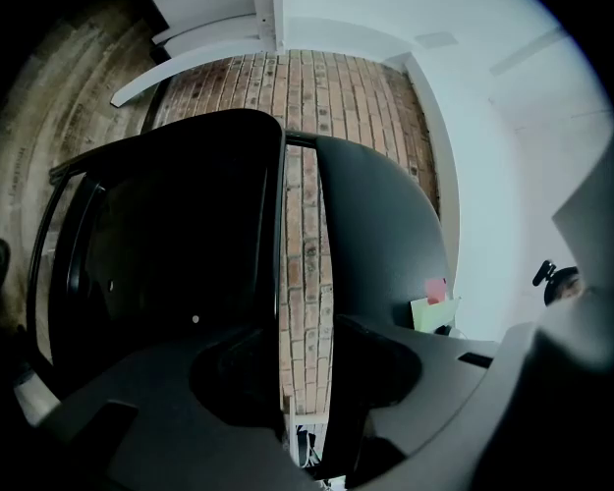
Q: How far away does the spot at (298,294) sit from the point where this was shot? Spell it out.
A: Fifty-two centimetres
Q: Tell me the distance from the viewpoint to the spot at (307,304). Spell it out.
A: Fifty-three centimetres
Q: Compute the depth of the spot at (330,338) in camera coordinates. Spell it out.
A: Fifty-five centimetres
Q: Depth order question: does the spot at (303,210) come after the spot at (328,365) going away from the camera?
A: Nope
